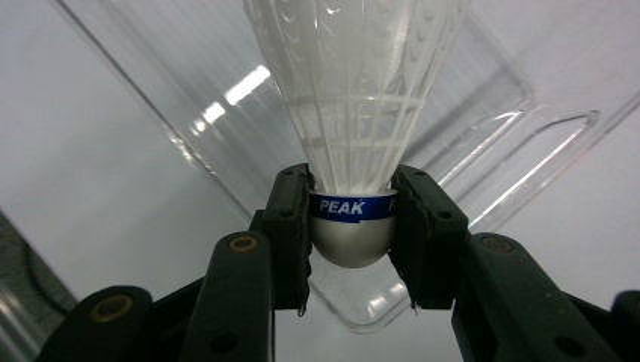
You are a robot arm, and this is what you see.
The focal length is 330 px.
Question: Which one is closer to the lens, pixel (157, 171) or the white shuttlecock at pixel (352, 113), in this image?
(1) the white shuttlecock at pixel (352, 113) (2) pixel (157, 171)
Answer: (1) the white shuttlecock at pixel (352, 113)

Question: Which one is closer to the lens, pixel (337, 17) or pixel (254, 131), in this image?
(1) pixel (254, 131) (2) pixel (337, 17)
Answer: (2) pixel (337, 17)

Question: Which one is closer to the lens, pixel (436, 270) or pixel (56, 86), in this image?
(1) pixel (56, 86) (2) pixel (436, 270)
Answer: (2) pixel (436, 270)

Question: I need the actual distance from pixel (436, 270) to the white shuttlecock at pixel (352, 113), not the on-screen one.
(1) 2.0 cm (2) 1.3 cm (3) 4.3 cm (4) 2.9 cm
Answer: (3) 4.3 cm

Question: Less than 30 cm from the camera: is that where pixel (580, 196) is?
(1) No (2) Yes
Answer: (2) Yes

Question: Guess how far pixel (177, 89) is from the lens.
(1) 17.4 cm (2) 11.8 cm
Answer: (1) 17.4 cm

